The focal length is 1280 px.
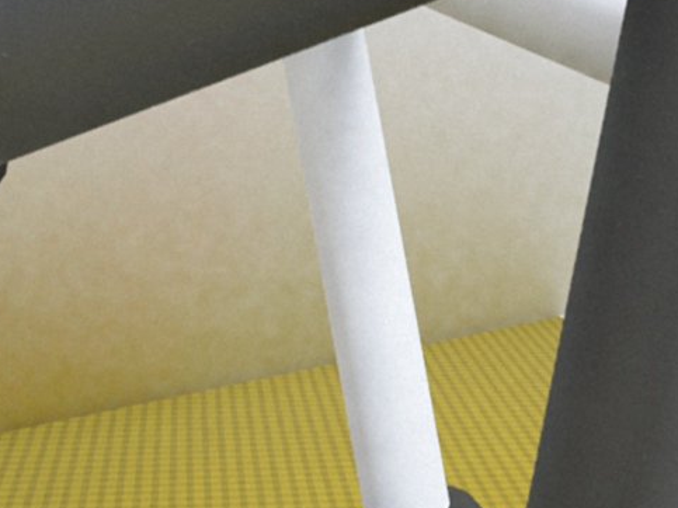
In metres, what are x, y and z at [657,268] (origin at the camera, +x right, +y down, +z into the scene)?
(0.066, 0.003, 0.266)

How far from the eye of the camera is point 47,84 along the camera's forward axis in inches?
12.07

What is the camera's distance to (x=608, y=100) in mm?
281

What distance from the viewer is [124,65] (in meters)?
0.301

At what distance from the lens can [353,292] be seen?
64.1cm

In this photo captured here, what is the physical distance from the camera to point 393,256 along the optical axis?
2.123ft

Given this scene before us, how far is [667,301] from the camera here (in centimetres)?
26.5

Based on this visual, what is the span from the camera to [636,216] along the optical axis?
0.883ft

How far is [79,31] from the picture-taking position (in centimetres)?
29.5

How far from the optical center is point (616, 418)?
27.7 centimetres
